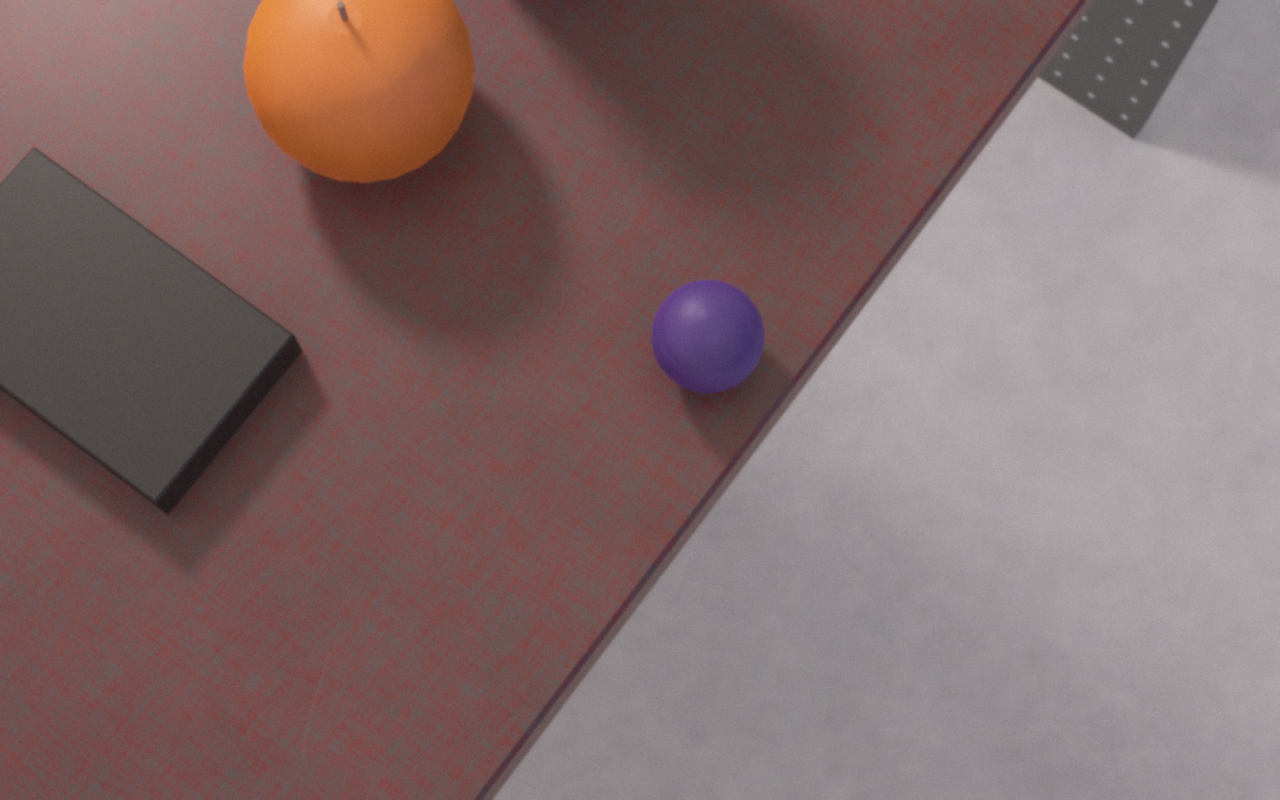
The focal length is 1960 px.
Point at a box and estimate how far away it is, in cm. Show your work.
Pixel: (124, 335)
Opposite edges: (38, 417), (168, 245)
Span in pixels = sqrt((168 - 38)^2 + (417 - 245)^2) = 216 px
True span: about 7.6 cm
Depth = focal length * true span / span in pixels = 1960 * 7.6 / 216 = 69.0 cm
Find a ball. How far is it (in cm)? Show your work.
Pixel: (707, 336)
Opposite edges: (708, 280), (708, 392)
Span in pixels = 392 - 280 = 112 px
True span: about 3.9 cm
Depth = focal length * true span / span in pixels = 1960 * 3.9 / 112 = 68.2 cm
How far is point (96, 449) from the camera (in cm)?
67.8
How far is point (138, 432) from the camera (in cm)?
67.9
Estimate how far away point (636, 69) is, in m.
0.740
